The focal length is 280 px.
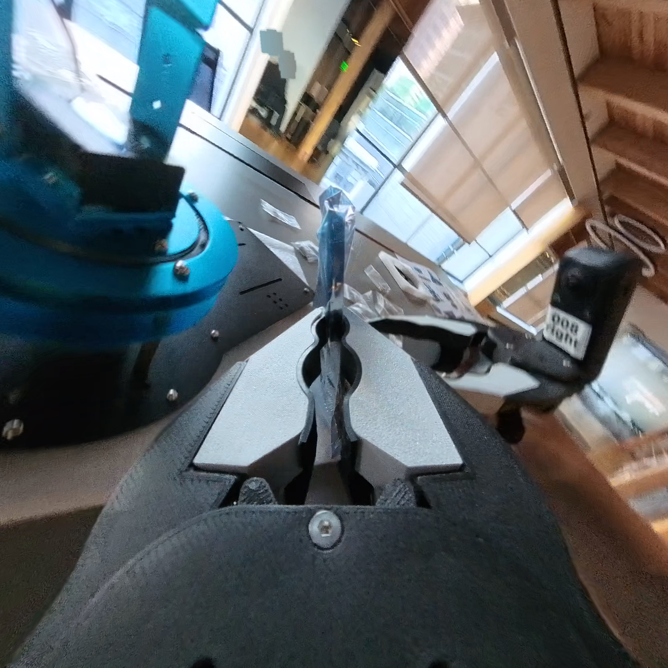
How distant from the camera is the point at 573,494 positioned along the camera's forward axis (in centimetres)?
23.7

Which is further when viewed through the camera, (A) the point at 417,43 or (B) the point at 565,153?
(B) the point at 565,153

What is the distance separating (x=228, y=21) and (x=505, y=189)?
4386mm

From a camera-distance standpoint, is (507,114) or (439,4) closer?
(439,4)

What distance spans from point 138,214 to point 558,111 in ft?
18.202

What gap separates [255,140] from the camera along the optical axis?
9.036 feet

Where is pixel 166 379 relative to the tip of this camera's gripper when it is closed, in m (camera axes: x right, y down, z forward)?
(-0.092, 0.039, 0.002)

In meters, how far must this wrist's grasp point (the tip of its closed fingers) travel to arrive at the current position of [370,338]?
0.050

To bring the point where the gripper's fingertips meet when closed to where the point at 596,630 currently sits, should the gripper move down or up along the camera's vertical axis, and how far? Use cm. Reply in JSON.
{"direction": "down", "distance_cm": 5.9}

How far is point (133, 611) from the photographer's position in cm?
4.1

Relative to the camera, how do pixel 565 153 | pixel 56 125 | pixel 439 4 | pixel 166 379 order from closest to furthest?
1. pixel 56 125
2. pixel 166 379
3. pixel 439 4
4. pixel 565 153

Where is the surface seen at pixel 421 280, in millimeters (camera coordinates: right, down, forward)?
(235, -142, 750)

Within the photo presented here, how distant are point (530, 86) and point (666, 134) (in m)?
1.869

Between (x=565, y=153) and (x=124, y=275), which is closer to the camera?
(x=124, y=275)

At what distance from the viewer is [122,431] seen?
0.418 ft

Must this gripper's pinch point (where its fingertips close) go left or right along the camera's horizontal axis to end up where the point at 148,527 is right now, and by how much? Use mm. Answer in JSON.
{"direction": "left", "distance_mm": 35}

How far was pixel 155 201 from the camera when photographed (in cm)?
11.9

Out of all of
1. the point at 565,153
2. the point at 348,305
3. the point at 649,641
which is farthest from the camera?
the point at 565,153

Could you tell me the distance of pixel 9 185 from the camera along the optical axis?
0.298 ft

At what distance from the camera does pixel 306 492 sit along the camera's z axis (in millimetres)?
171

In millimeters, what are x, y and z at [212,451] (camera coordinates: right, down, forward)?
(-29, 28, 68)

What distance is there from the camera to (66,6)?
2.041m

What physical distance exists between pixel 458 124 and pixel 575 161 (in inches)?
96.21

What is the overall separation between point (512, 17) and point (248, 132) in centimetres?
286.9

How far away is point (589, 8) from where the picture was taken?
293.8 centimetres

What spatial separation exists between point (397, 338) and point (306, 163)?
3.548m

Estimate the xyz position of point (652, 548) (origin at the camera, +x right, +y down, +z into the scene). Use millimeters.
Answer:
(253, 170, 222)
